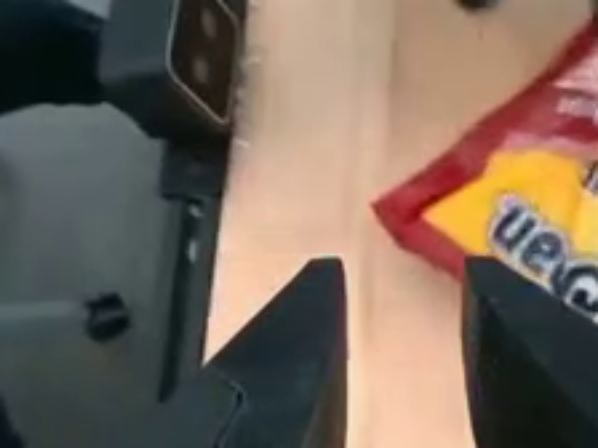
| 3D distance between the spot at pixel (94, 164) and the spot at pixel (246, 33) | 1050 mm |
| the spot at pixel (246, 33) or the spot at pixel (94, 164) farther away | the spot at pixel (94, 164) |
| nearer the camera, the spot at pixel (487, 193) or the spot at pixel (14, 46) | the spot at pixel (487, 193) |
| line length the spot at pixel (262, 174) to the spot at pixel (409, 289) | 66 mm |
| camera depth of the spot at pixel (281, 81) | 308 mm |
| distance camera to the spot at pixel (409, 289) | 267 mm |
